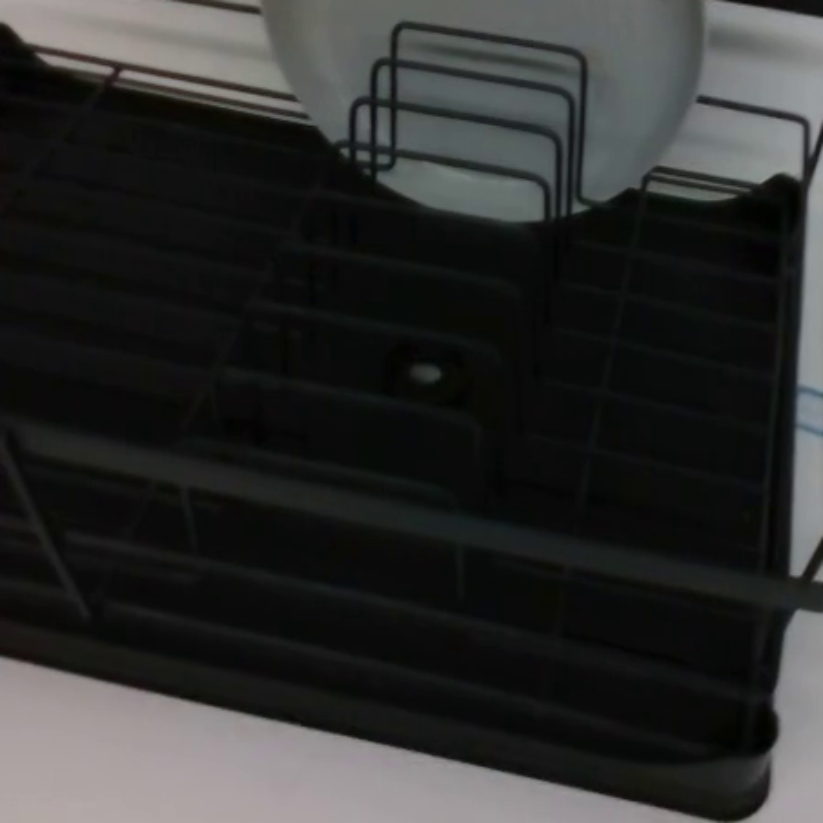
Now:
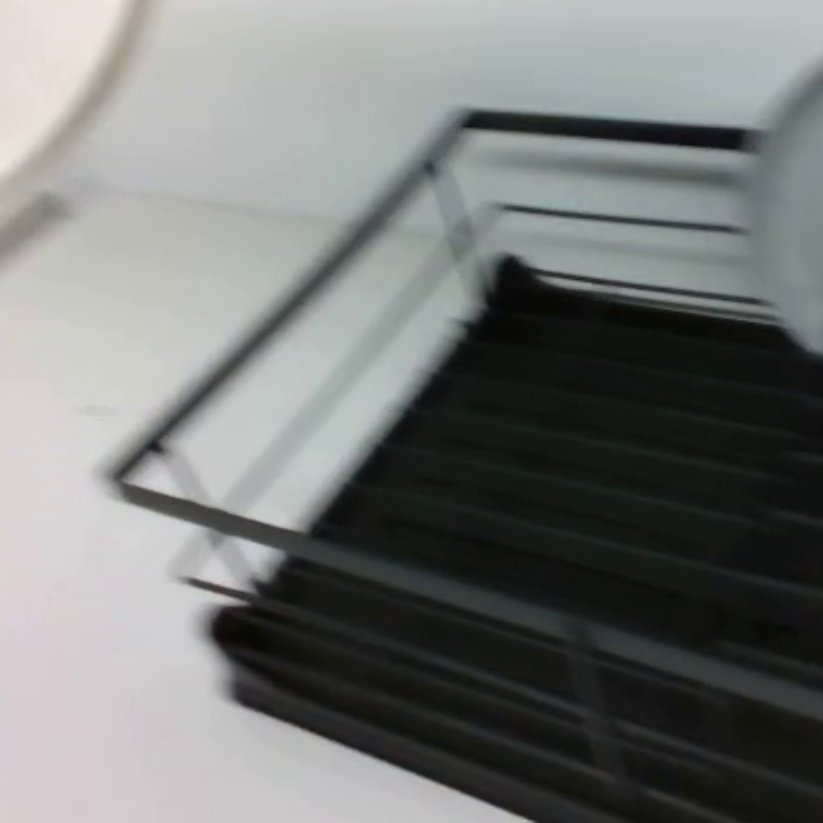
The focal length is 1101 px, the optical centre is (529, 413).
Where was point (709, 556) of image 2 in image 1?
[211, 360]
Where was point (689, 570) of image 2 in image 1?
[187, 376]
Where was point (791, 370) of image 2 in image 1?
[312, 168]
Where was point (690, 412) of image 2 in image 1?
[200, 209]
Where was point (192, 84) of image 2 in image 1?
out of view
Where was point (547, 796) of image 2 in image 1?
[3, 623]
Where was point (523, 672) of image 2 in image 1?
out of view
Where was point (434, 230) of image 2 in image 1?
out of view
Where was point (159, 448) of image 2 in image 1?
out of view
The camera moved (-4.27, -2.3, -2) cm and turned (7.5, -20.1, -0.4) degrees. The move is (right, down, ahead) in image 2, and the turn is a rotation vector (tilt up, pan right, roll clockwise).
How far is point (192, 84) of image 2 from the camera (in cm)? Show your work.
Match in image 1: out of view, so can't triangulate
Depth ≈ 71.4 cm
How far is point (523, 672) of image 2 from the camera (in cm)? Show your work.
Match in image 1: out of view, so can't triangulate
Depth ≈ 42.1 cm
